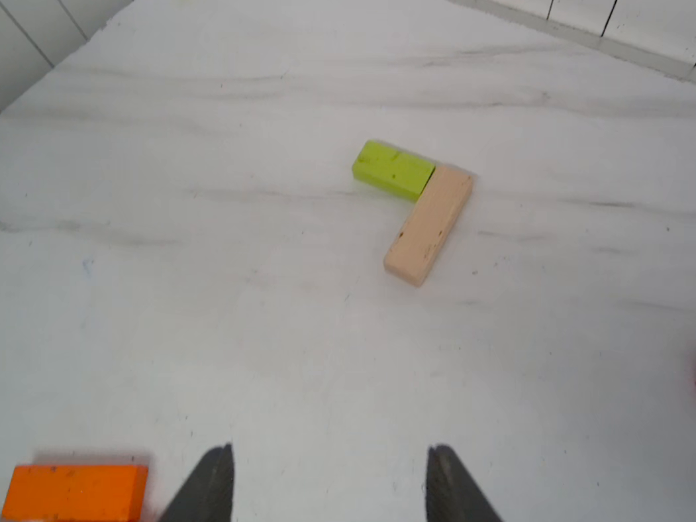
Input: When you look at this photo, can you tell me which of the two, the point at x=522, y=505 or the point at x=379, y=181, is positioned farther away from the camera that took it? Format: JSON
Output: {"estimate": "point at x=379, y=181"}
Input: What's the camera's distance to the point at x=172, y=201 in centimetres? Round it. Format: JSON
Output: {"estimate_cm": 38}
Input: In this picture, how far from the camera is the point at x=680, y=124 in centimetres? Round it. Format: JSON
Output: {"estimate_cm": 35}
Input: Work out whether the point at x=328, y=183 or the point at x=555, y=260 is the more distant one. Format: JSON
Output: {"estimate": "point at x=328, y=183"}
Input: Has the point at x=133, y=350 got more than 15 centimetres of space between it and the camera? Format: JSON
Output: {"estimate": true}
